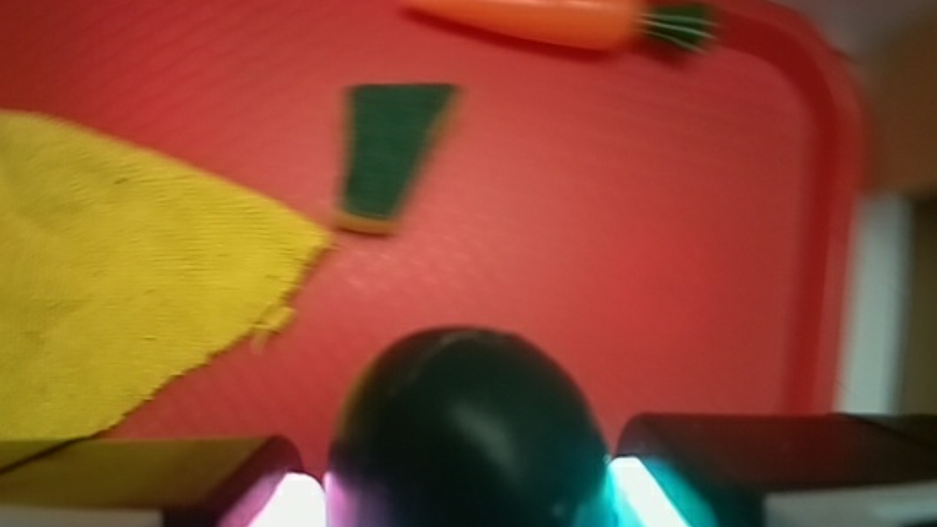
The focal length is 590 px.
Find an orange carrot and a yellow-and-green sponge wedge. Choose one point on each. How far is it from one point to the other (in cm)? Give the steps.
Orange carrot: pixel (547, 13), depth: about 23.0 cm
Yellow-and-green sponge wedge: pixel (388, 149), depth: about 23.1 cm
Difference in the image plane: about 8.4 cm
Depth difference = 23.1 - 23.0 = 0.1 cm
Straight-line distance = sqrt(difference in the image plane^2 + depth difference^2) = sqrt(8.4^2 + 0.1^2) = 8.4 cm
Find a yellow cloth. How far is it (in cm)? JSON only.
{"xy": [87, 264], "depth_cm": 21.6}
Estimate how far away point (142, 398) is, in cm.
21.5
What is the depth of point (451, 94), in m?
0.236
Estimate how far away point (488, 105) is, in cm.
23.9
